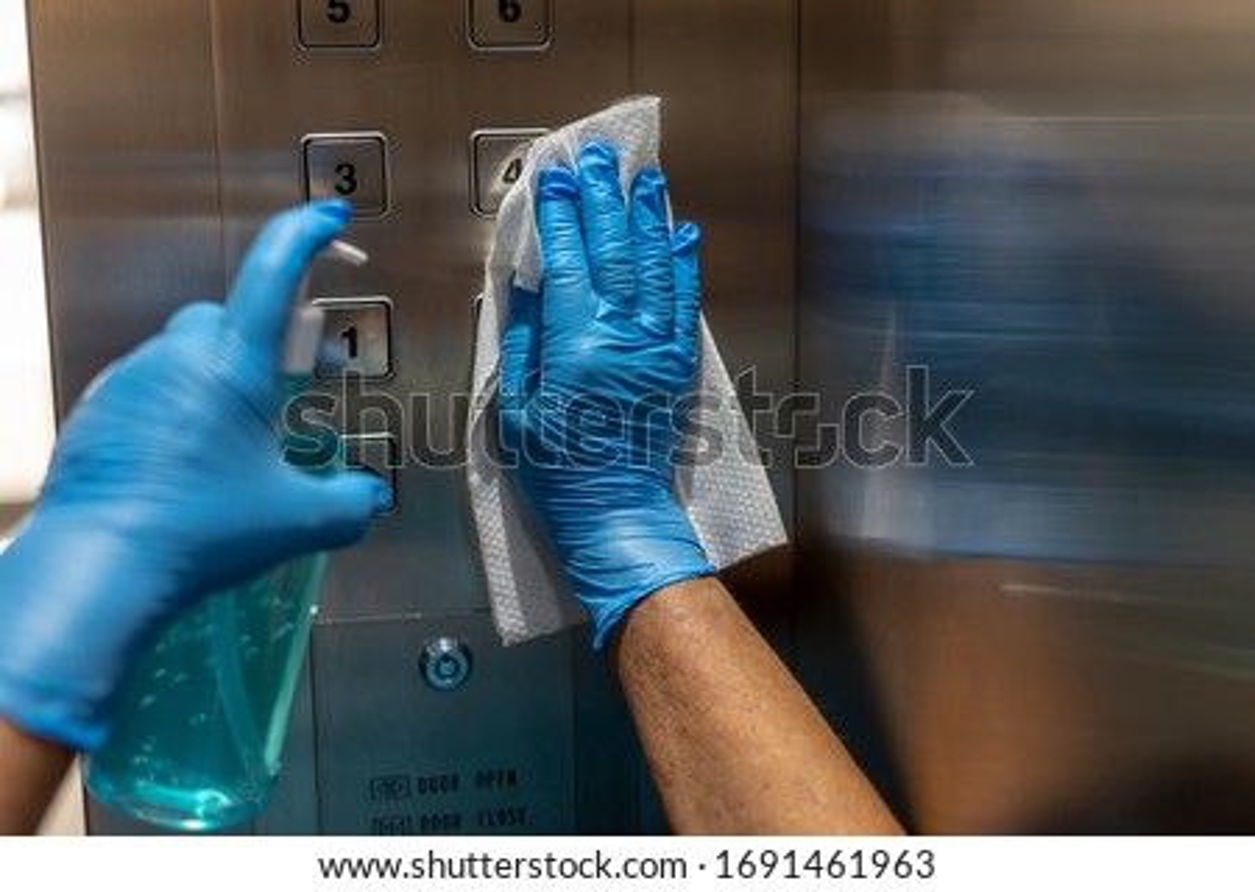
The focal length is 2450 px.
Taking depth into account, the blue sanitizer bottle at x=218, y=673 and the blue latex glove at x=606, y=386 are 20 cm apart.
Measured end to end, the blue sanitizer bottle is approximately 22 cm.
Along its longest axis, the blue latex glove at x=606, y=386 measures 20 cm.
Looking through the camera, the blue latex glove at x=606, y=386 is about 98 cm away.
